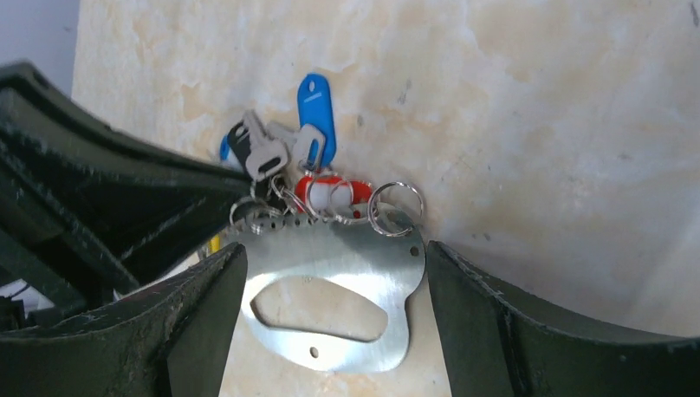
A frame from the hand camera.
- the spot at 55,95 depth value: 16cm
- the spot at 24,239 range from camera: 14cm
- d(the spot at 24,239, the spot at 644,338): 19cm
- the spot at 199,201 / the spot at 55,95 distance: 8cm
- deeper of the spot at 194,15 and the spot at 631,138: The spot at 194,15
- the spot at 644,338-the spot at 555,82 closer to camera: The spot at 644,338
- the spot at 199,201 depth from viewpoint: 18cm
